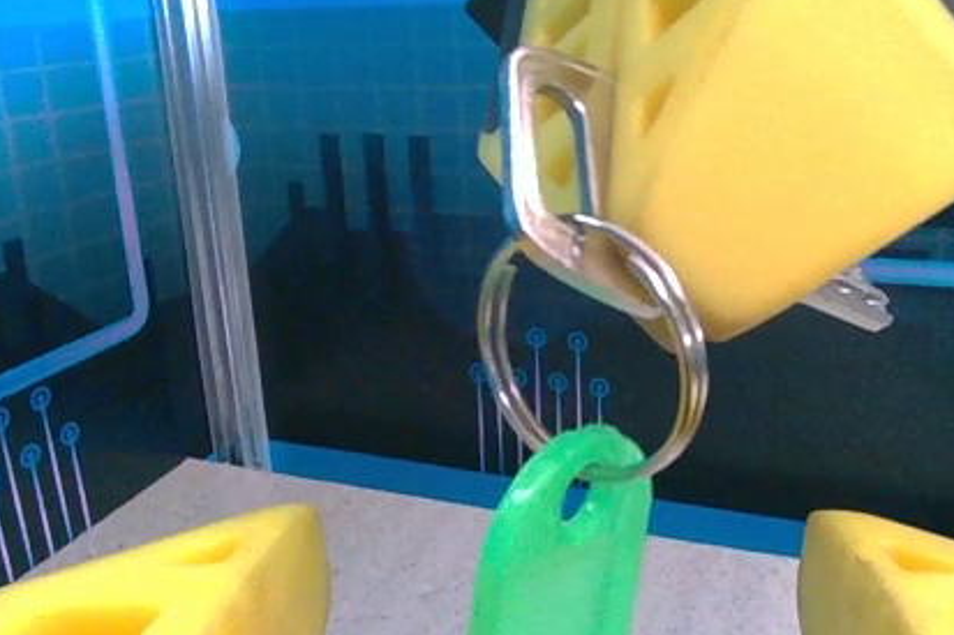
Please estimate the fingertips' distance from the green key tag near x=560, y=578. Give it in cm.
1.1 cm

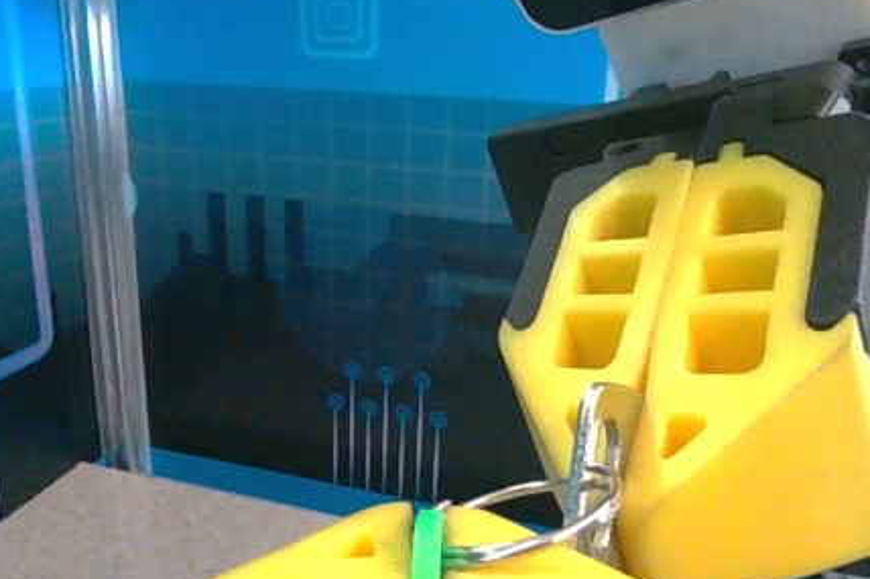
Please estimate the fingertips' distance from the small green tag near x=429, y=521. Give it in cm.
1.2 cm

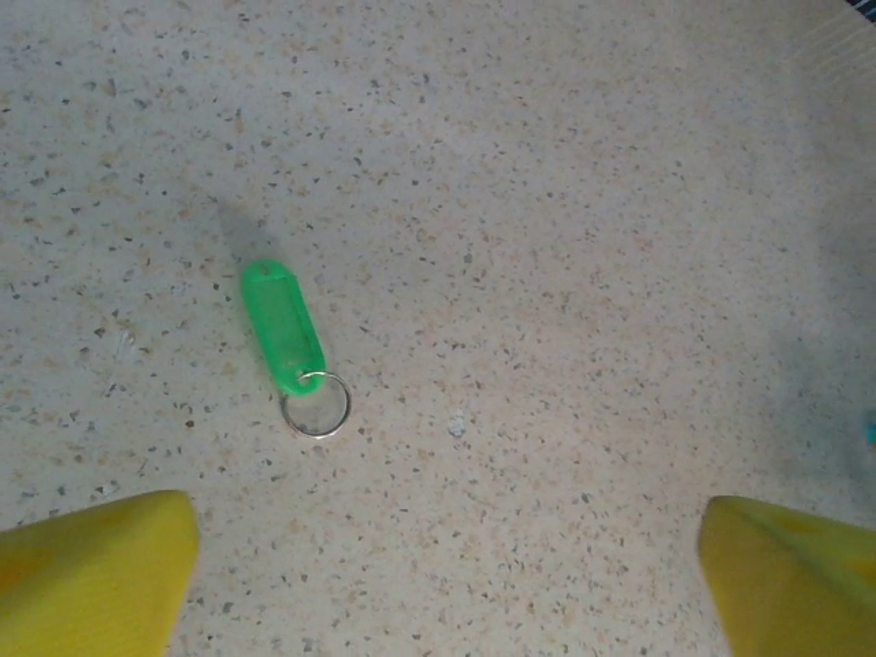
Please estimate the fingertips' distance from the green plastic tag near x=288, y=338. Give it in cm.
10.7 cm

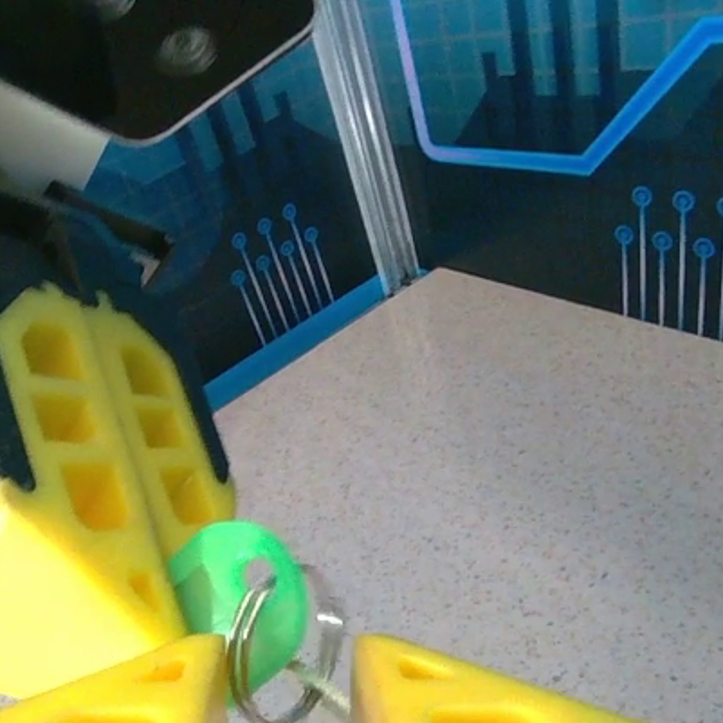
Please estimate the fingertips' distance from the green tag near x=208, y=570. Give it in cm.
1.7 cm

